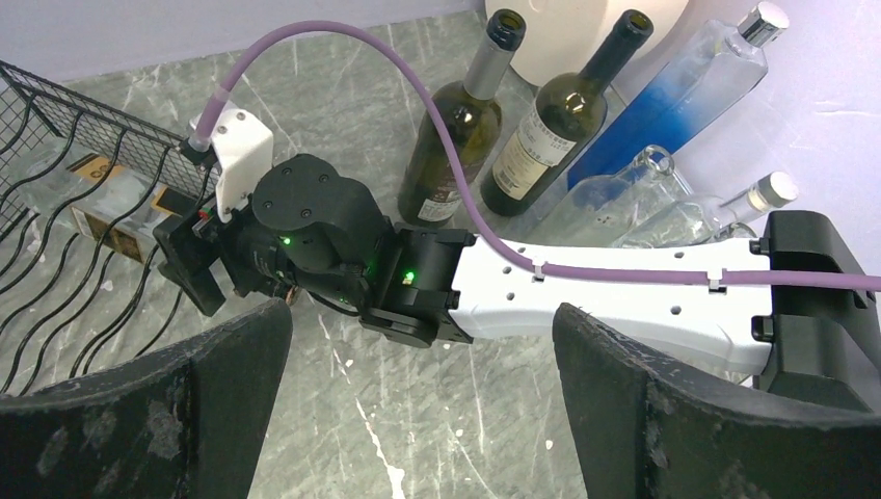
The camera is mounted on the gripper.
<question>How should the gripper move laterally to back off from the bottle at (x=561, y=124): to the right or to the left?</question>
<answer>left</answer>
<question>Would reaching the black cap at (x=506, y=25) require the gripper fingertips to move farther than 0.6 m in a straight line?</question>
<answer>nope</answer>
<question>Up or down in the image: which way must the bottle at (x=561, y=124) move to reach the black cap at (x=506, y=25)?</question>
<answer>up</answer>
